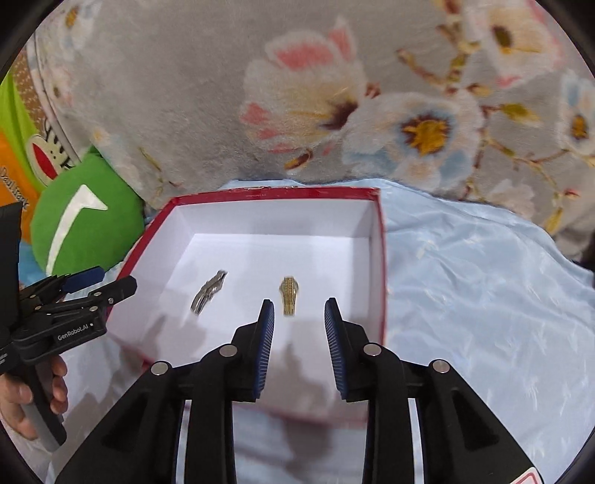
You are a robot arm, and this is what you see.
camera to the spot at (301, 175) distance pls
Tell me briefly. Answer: Along the camera's viewing axis, the spot at (301, 175) is 36.2 centimeters out.
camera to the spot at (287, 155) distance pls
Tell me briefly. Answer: The z-distance from the camera to the spot at (287, 155) is 33.4 centimeters.
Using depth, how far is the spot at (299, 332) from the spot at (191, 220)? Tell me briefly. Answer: Going straight from the spot at (299, 332) to the spot at (191, 220) covers 26.9 centimeters.
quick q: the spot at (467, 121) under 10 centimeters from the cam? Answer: No.
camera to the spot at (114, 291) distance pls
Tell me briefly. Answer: The spot at (114, 291) has a depth from the camera of 14.6 centimeters.
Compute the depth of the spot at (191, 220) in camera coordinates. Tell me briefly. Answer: The spot at (191, 220) appears at a camera distance of 37.6 centimeters.
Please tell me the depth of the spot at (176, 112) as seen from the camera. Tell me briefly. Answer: Measured from the camera, the spot at (176, 112) is 27.6 centimeters away.
